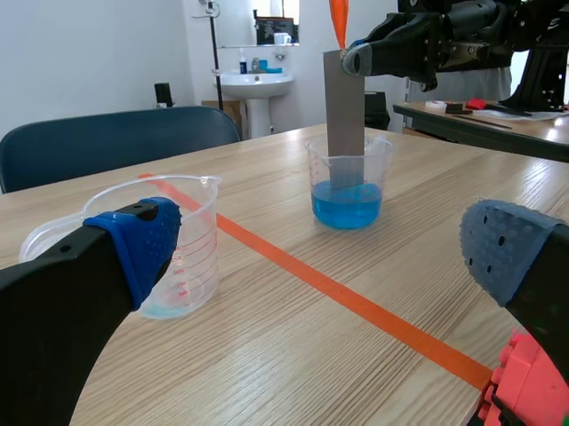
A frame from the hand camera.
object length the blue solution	0.072 m
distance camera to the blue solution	0.366 m
